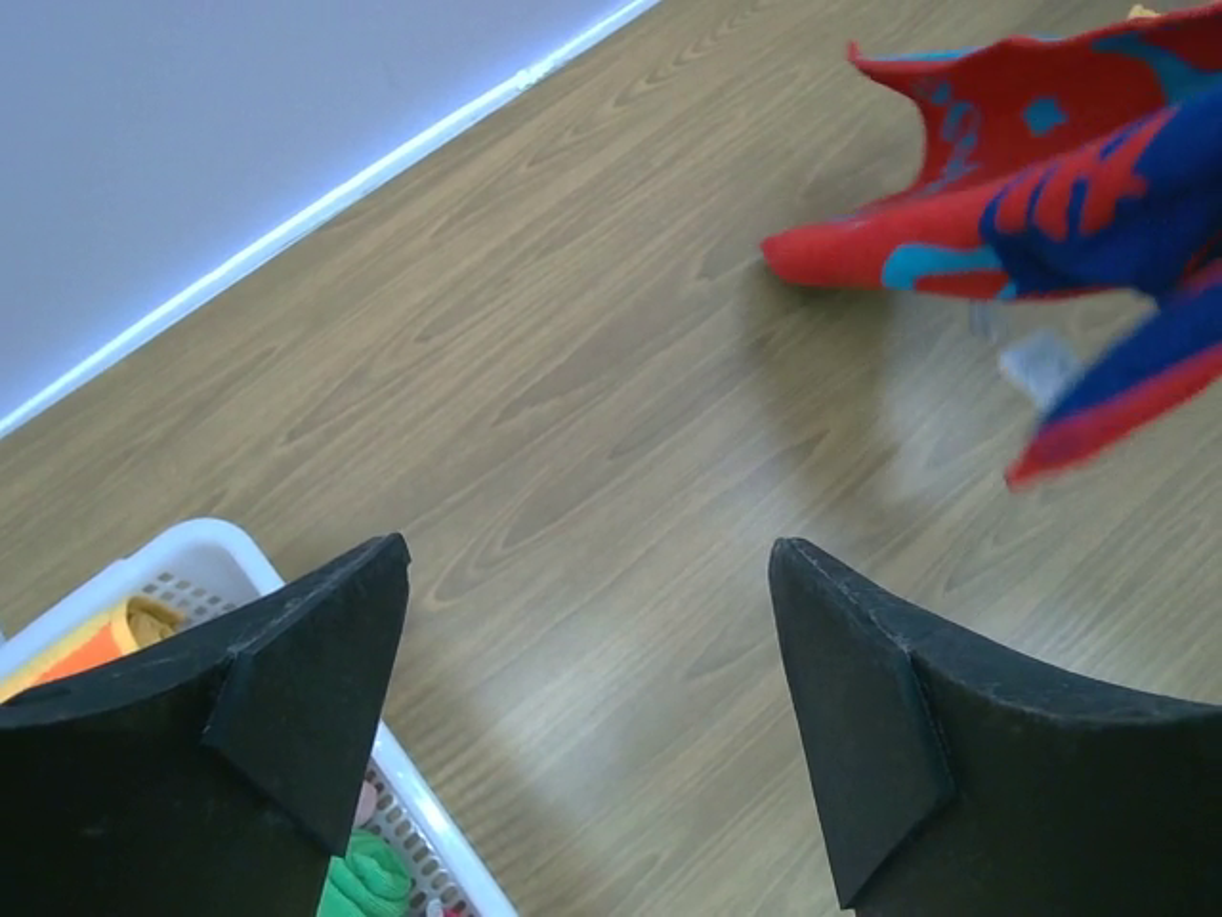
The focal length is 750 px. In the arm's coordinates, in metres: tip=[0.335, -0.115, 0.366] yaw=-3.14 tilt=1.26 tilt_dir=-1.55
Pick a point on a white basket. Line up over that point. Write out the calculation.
White basket: at (205, 568)
Where the gripper would land: (653, 691)
Offset right in the picture ≈ -0.255 m
Offset up in the picture ≈ 0.064 m
Picture right, in the arm's axes = (cos(yaw), sin(yaw)) = (cos(-3.14), sin(-3.14)) = (-1.000, -0.002)
Picture up, in the arm's axes = (-sin(yaw), cos(yaw)) = (0.002, -1.000)
Move = offset right × picture right + offset up × picture up = -0.255 × (-1.000, -0.002) + 0.064 × (0.002, -1.000) = (0.255, -0.063) m
Goal = tip + move = (0.335, -0.115) + (0.255, -0.063) = (0.590, -0.178) m
Length of the move = √(0.255² + (-0.063)²) = 0.263 m
Lined up before the move (within 0.02 m)? 0.263 ≥ 0.02, so no
